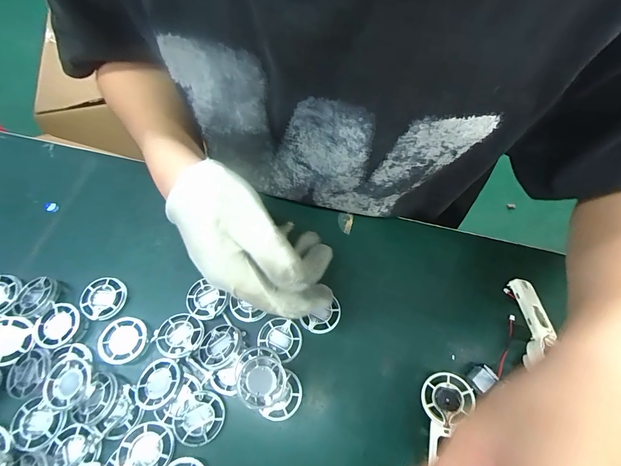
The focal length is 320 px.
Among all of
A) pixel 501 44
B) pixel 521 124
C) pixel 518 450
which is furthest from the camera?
pixel 521 124

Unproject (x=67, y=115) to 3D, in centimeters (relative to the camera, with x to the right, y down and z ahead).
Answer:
(-73.5, -35.4, 98.4)

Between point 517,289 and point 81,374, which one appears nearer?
point 81,374

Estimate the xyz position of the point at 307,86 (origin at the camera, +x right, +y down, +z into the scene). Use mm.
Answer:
(-2, -99, 219)

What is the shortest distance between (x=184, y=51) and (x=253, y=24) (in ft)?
0.19

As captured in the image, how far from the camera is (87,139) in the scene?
106.0 centimetres

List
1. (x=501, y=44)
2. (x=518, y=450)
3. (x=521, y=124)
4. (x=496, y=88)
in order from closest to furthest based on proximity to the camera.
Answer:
1. (x=518, y=450)
2. (x=501, y=44)
3. (x=496, y=88)
4. (x=521, y=124)

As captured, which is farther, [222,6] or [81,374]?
[81,374]

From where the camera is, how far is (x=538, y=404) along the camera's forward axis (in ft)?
0.48

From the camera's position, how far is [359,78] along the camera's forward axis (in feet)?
0.66

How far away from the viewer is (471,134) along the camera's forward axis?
9.03 inches

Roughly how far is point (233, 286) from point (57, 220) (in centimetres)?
25.3

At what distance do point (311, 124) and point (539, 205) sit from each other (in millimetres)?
1232

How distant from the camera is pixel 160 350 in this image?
0.917 ft

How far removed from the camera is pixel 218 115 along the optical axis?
0.26 meters

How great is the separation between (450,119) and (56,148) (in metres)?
0.43

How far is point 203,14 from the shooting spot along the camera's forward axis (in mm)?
194

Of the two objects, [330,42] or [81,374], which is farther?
[81,374]

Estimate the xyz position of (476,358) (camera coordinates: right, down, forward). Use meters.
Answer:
(0.150, 0.113, 0.290)

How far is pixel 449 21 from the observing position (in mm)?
164

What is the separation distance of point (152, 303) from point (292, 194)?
0.17 m

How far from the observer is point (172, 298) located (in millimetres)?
309

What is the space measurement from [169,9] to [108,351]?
0.884 feet
